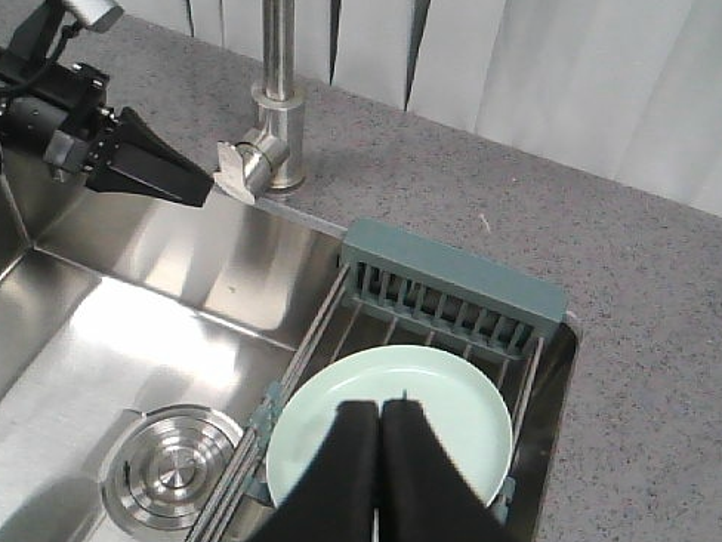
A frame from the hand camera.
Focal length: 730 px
### Next, the distance between the surface at [663, 58] and the surface at [278, 37]. Spell it out.
Twelve inches

### Which one's nearer, the surface at [610, 453] or the surface at [546, 293]?
The surface at [610, 453]

### which one closer to camera, the surface at [509, 27] or the surface at [278, 37]?
The surface at [278, 37]

